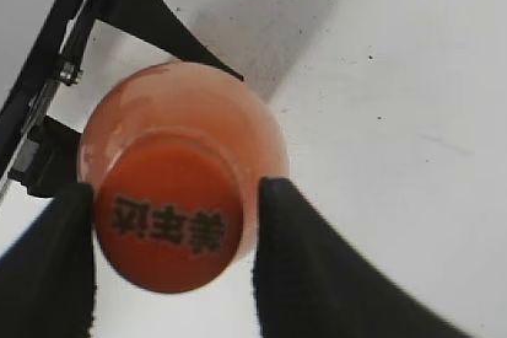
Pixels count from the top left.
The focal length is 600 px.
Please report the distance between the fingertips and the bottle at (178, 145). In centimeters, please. Roughly 1.7 cm.
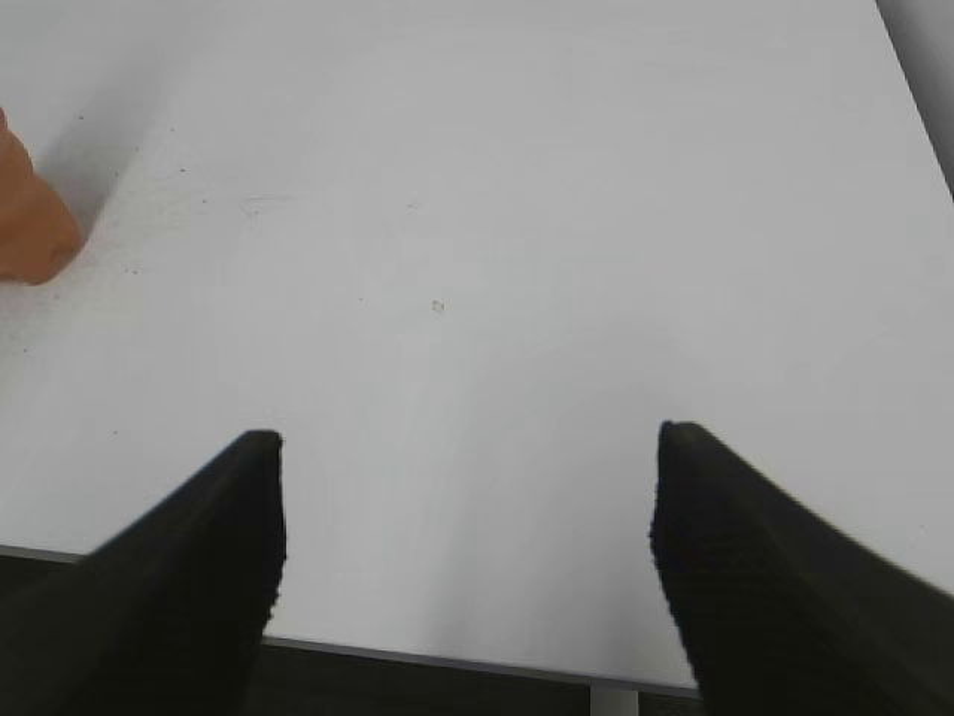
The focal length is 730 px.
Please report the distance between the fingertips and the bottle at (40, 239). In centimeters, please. Roughly 37.6 cm.
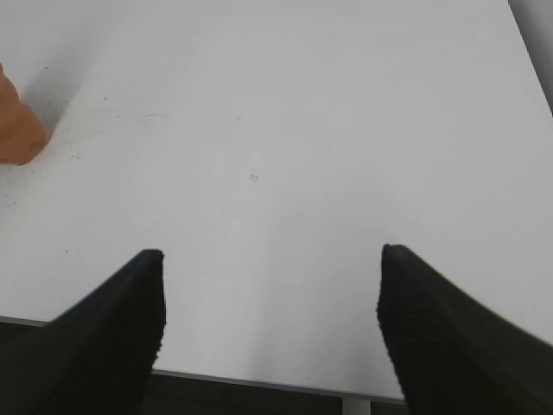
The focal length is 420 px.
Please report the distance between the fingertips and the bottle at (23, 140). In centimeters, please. Roughly 37.6 cm.
